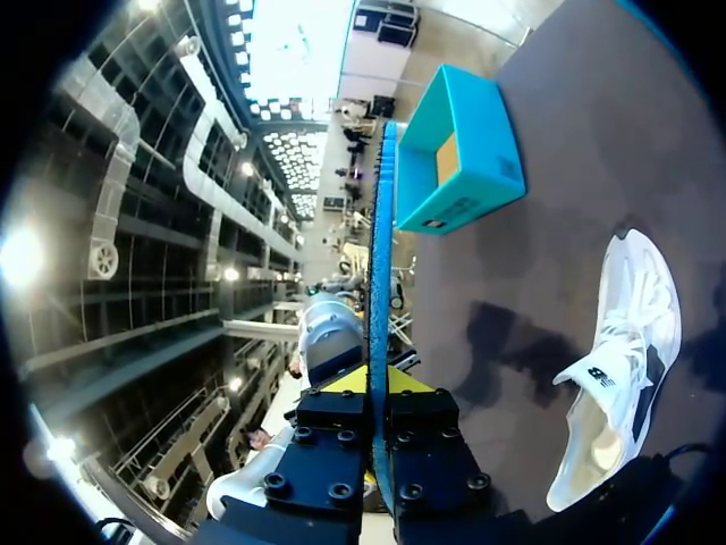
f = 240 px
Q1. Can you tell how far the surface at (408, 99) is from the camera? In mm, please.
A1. Roughly 3591 mm.

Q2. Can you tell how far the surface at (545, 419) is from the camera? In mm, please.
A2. Roughly 256 mm.

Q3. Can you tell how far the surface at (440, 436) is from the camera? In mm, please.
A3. Roughly 65 mm.

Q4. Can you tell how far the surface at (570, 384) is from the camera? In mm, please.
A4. Roughly 229 mm.

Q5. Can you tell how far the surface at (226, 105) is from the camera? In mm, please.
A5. Roughly 3928 mm.

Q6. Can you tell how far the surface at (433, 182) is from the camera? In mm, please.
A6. Roughly 703 mm.

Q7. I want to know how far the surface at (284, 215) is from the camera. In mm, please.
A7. Roughly 7200 mm.

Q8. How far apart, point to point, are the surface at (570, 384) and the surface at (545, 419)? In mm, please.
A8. Roughly 76 mm.

